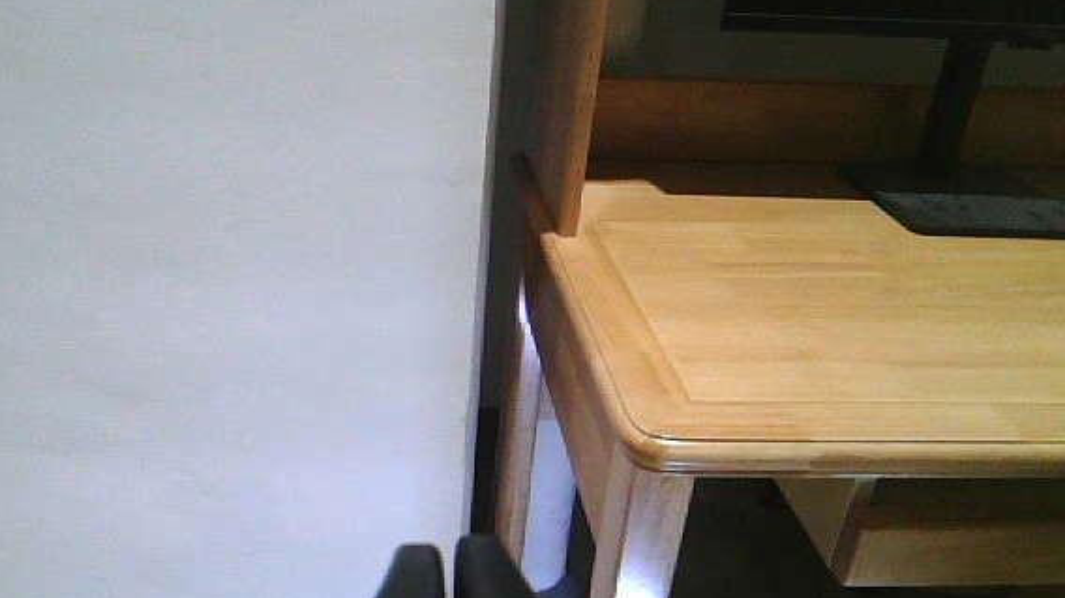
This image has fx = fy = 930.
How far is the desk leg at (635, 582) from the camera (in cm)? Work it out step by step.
True size ≈ 4.9 cm
Edges: (593, 574), (668, 590)
Apparent size = √((668 - 593)² + (590 - 574)²) = 77 px
Distance = focal length × true size / apparent size = 930 × 4.9 / 77 = 59.2 cm
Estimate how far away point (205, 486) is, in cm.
84.6
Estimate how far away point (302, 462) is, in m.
0.841
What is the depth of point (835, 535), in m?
0.581
